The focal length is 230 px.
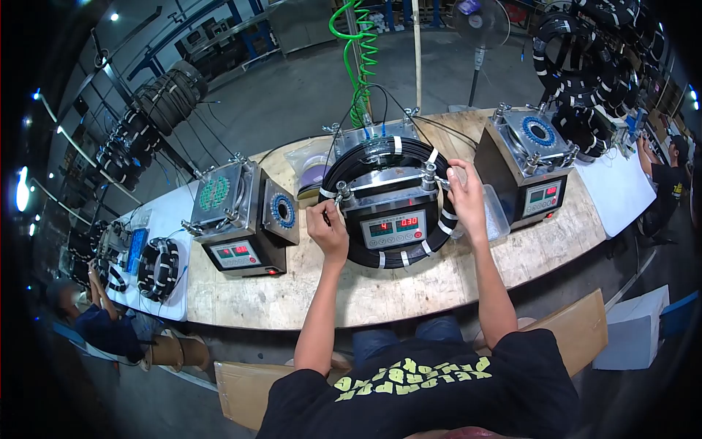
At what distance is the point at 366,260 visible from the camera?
0.522 meters

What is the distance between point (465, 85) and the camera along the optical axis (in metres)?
2.010

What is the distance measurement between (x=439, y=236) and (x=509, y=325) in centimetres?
26.1

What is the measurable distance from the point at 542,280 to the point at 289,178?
4.927ft

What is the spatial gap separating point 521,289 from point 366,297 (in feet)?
3.302

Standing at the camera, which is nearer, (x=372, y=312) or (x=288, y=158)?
(x=372, y=312)

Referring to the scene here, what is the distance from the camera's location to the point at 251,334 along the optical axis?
48.66 inches

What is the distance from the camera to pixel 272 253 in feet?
2.255

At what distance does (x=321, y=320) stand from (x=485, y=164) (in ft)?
2.131

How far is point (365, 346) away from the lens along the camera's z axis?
0.585 m

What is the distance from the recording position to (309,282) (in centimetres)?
64.6

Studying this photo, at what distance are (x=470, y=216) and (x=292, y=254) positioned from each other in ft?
1.801

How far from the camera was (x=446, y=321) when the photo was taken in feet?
1.983

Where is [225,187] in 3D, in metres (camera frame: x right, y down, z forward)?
(-0.368, -0.045, 0.506)

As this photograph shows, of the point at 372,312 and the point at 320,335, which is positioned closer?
the point at 320,335

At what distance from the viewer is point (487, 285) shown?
0.344 meters

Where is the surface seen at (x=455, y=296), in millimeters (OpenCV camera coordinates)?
(252, 257, 559)

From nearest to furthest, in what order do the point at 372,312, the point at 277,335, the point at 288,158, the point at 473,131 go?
the point at 372,312, the point at 288,158, the point at 473,131, the point at 277,335

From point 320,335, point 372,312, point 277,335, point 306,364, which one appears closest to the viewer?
point 306,364

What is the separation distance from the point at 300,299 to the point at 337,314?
12.8 cm

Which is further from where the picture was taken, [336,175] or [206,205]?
[206,205]

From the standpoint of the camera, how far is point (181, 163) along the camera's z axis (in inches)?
34.39

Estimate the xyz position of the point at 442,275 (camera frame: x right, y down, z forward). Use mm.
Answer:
(218, 203, 593)
